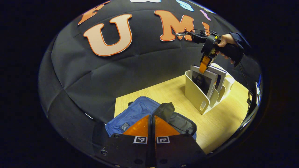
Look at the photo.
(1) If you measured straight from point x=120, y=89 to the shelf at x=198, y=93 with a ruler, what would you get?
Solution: 56.8cm
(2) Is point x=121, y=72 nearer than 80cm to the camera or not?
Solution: Yep
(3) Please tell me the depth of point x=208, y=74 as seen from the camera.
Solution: 25.5cm
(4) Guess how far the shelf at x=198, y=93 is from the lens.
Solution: 31.3cm
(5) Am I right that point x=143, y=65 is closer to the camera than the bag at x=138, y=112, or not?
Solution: Nope
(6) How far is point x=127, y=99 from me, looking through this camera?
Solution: 60.3cm
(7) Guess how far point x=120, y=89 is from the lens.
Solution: 59.7cm
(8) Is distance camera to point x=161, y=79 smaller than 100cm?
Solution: Yep
